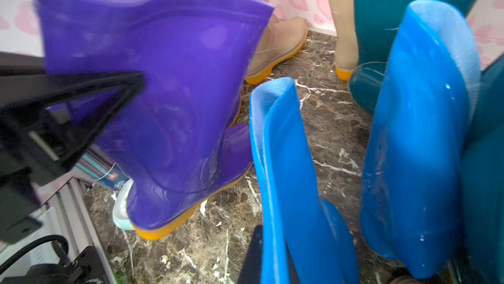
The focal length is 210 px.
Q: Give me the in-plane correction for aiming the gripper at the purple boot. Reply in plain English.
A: Slide 6.4cm left and 7.1cm up.
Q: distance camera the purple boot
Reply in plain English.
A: Maybe 15.6cm.
